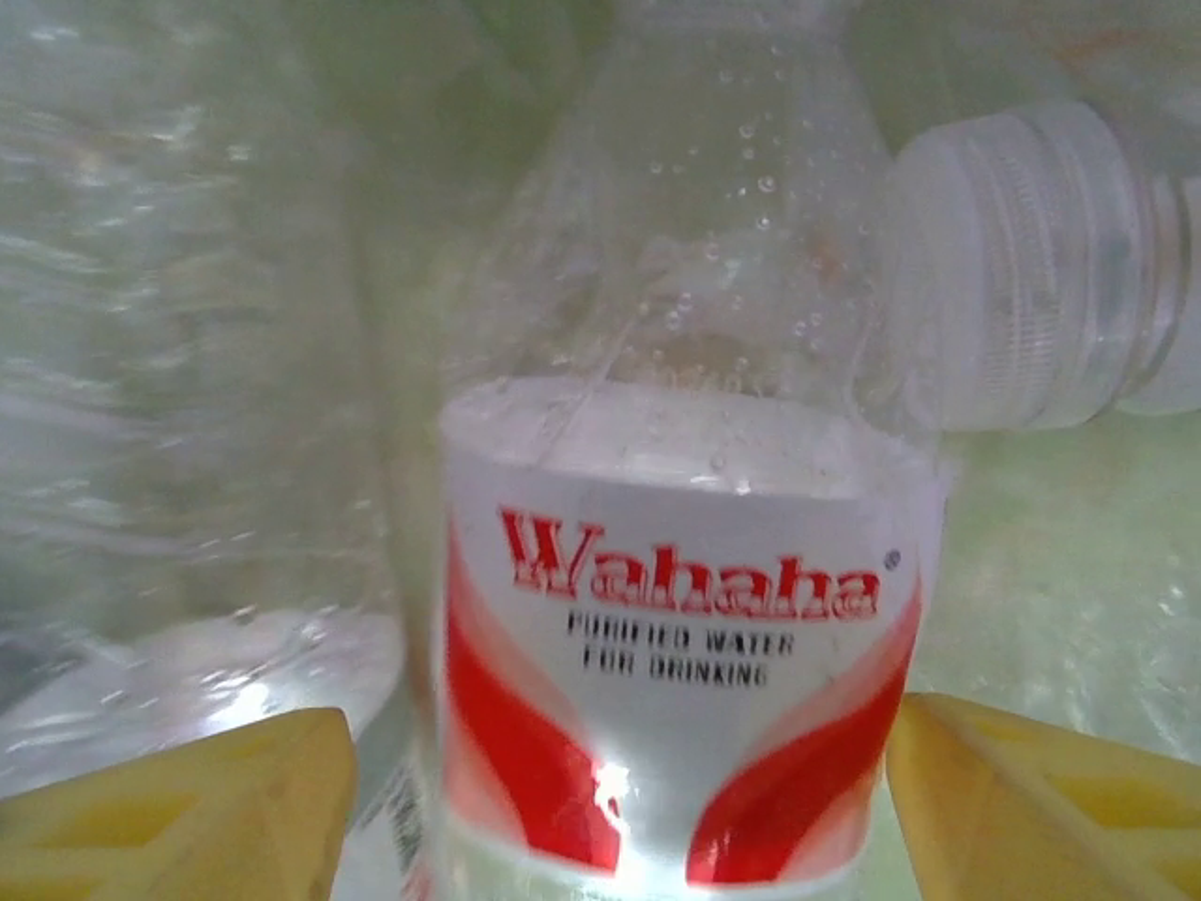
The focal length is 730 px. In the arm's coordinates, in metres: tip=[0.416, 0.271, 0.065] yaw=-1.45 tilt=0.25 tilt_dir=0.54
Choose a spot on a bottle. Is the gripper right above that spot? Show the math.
Bottle: pixel (607, 761)
Spot straight below the gripper: (619, 737)
Gap right in the image: about 0.000 m
Gap up in the image: about 0.005 m (measured parallel to the ground, though from here the point appears below the landing spot)
Image right, in the arm's axes = (cos(yaw), sin(yaw)) = (cos(-1.45), sin(-1.45)) = (0.121, -0.993)
Image up, in the arm's axes = (-sin(yaw), cos(yaw)) = (0.993, 0.121)
Move = gap right * image right + gap up * image up = 0.000 * (0.121, -0.993) + 0.005 * (0.993, 0.121) = (0.005, 0.001) m
Goal = tip + move = (0.416, 0.271) + (0.005, 0.001) = (0.421, 0.272) m
Length of the move = sqrt(0.005^2 + 0.001^2) = 0.005 m
Lined up (within 0.02 m)? 0.005 < 0.02, so yes
